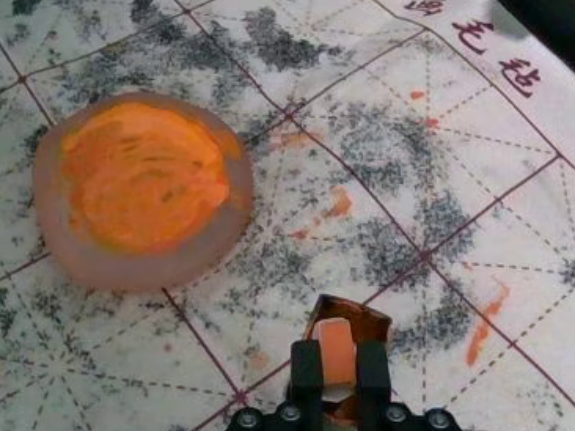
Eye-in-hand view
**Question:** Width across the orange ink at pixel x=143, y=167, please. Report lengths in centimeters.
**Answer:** 6.7 cm.

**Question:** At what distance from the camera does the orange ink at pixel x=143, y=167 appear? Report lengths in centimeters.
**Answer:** 27.6 cm.

